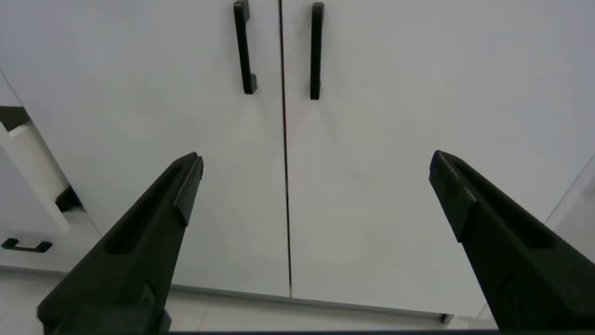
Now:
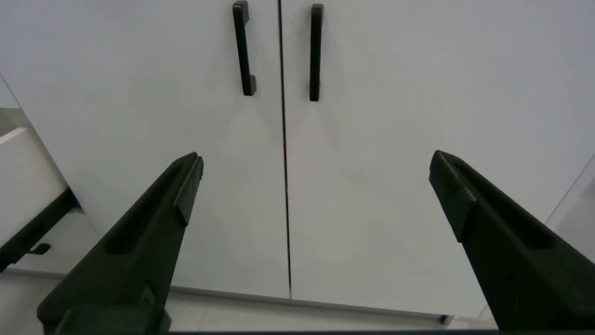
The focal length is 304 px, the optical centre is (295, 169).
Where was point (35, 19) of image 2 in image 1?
[37, 17]
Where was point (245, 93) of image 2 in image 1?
[246, 92]
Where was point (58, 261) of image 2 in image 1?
[59, 260]
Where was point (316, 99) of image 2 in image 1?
[317, 97]
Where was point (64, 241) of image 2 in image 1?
[65, 239]
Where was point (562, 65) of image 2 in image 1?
[562, 64]
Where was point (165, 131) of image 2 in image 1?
[165, 130]
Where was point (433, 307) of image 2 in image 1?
[433, 306]
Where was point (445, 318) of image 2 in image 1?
[445, 317]
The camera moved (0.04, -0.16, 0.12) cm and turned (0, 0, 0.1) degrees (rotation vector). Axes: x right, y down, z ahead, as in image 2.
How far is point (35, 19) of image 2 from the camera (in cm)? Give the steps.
In image 1: (37, 17)
Lens distortion: small
Without the rotation = (37, 17) rotated by (0, 0, -0.1) degrees = (37, 17)
Shift in x = 37 − 35 = 2 px, too small to triangulate
Depth ≈ 35.9 cm
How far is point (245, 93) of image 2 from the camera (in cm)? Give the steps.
In image 1: (246, 92)
Lens distortion: small
Without the rotation = (246, 92) rotated by (0, 0, -0.1) degrees = (246, 92)
Shift in x = 246 − 245 = 1 px, too small to triangulate
Depth ≈ 36.5 cm
